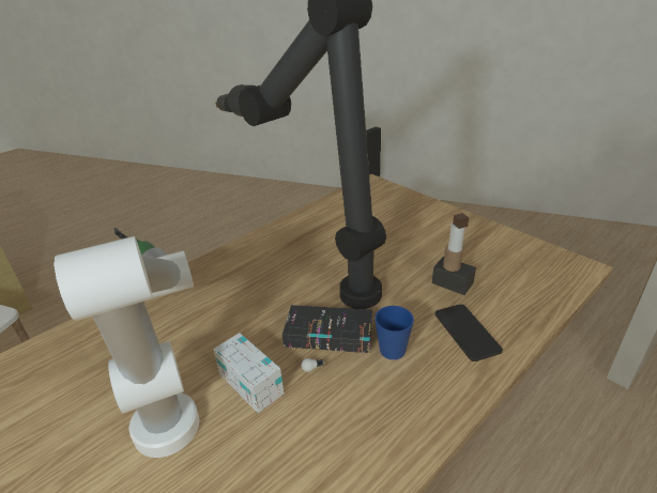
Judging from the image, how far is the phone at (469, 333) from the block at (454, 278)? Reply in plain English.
Best guess: 15.0 cm.
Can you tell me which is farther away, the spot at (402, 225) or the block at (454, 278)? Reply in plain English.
Looks like the spot at (402, 225).
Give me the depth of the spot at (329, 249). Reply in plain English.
127.4 cm, roughly.
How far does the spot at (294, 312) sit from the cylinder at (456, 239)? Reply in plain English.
They're about 39.3 cm apart.
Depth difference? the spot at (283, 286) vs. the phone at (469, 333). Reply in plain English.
Around 16.9 cm deeper.
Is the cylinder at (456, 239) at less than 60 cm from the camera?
No.
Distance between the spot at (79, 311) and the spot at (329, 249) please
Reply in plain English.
77.1 cm
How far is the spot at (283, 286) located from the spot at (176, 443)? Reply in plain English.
I'd say 45.9 cm.
